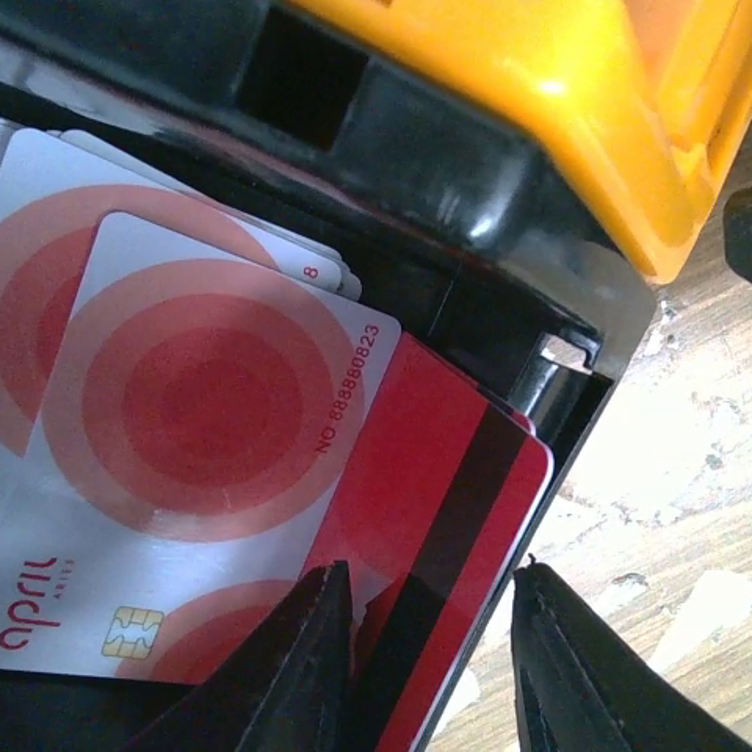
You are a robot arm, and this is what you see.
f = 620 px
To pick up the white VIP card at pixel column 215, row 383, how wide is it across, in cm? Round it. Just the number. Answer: 5
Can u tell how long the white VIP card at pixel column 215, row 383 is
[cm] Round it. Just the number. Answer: 8
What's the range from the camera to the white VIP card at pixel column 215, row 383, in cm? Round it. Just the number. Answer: 11
